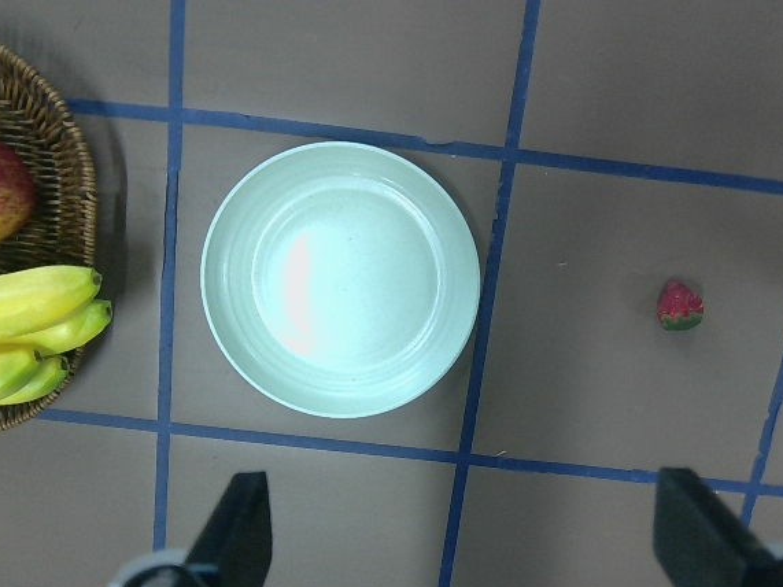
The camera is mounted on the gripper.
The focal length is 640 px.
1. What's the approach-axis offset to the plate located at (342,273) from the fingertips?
about 31.6 centimetres
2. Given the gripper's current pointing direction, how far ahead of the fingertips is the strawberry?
about 30.6 centimetres
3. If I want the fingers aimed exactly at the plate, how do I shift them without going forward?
left 7.2 centimetres, up 1.3 centimetres
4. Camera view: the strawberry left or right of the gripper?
right
